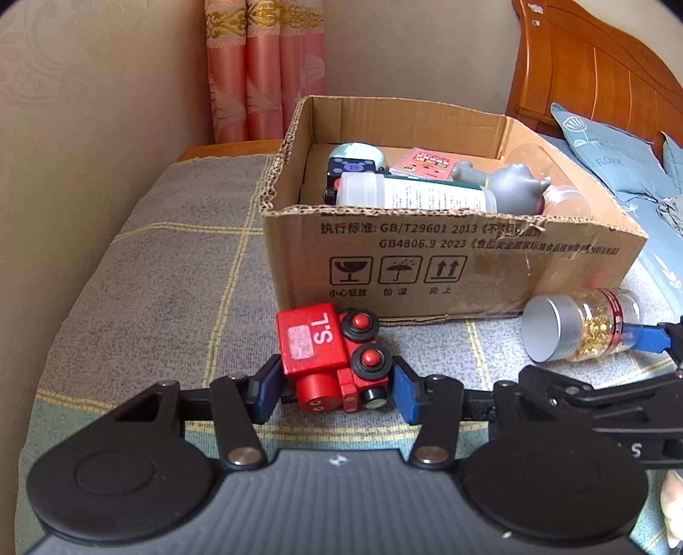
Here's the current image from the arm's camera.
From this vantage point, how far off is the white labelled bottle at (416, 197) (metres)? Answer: 0.147 metres.
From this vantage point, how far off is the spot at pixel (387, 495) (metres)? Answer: 0.049 metres.
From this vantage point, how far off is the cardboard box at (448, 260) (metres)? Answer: 0.151 metres.
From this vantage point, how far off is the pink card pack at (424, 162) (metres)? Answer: 0.286 metres.
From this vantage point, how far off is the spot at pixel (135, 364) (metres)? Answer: 0.157 metres.
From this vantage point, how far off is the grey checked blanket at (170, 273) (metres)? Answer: 0.206 metres.
